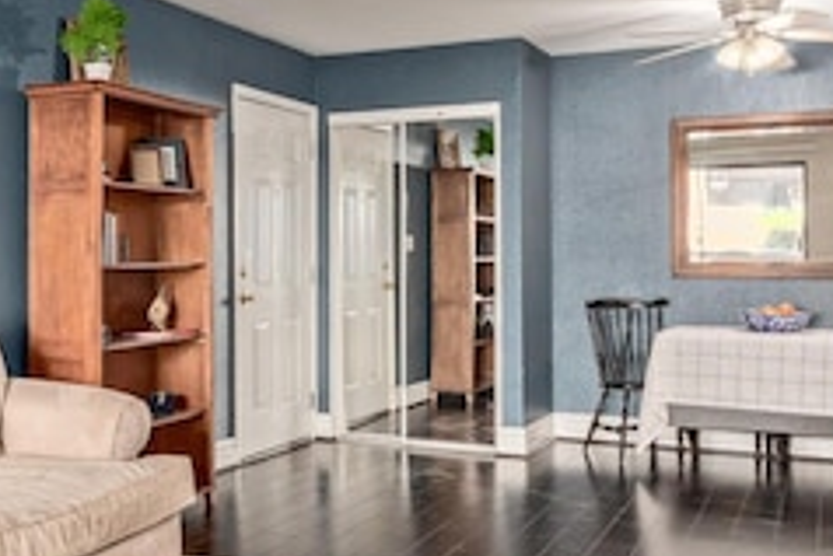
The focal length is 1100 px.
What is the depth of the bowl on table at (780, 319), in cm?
584.4
